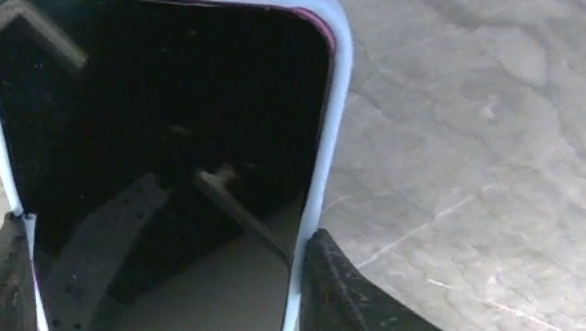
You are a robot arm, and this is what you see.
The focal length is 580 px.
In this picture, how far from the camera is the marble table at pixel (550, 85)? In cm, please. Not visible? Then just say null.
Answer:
approximately 13.1 cm
